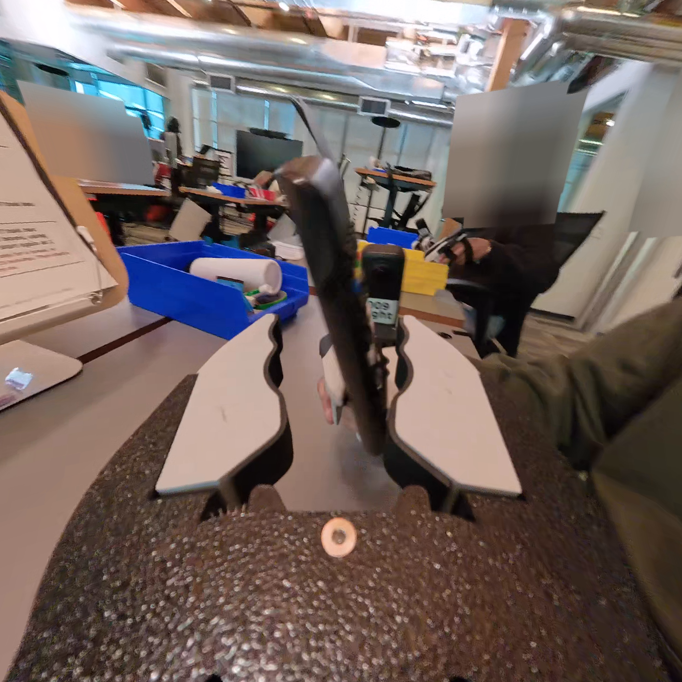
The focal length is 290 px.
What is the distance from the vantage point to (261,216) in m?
4.03

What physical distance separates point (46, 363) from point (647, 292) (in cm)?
422.1

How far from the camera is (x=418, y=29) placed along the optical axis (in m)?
3.63

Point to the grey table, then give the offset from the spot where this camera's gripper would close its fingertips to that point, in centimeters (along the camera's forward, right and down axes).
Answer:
(92, 406), offset (17.2, -27.3, 8.2)

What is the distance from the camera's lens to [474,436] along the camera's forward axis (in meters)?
0.07

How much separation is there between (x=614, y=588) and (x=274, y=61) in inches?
267.88

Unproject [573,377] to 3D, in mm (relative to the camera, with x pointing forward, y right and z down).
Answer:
(357, 291, 45)

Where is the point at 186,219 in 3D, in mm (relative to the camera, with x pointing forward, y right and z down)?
(3083, -1667, -1307)

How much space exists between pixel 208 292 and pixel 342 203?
394mm

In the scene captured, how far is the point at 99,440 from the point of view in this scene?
278 millimetres

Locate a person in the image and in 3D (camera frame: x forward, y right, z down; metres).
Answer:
(498, 265), at (0.965, 0.532, -0.253)

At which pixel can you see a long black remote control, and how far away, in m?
(328, 265), 0.111 m

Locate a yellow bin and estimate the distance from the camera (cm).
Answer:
(424, 273), 84.4 cm

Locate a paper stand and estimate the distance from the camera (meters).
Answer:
(37,239), 0.289 meters

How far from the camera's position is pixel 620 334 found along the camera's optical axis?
34.3 centimetres

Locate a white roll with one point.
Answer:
(236, 271)

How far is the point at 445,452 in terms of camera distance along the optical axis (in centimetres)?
6.7

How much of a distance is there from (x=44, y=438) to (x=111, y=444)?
0.06 meters

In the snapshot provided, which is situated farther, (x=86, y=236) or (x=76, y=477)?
(x=86, y=236)

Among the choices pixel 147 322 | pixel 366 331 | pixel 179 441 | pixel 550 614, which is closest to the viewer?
pixel 550 614

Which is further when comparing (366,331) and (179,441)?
(366,331)

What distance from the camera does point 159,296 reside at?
0.50 meters

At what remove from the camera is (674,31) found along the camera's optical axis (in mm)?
2208
